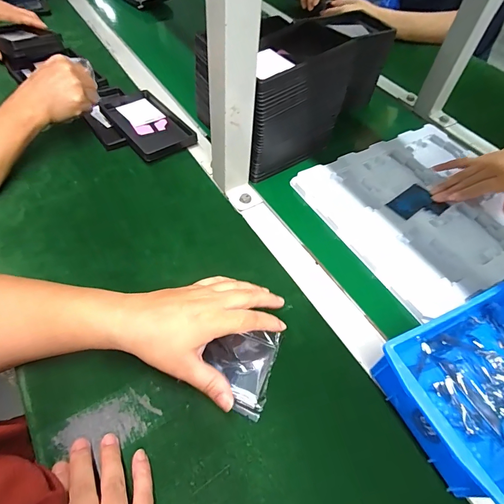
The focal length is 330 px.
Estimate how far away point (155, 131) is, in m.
0.539
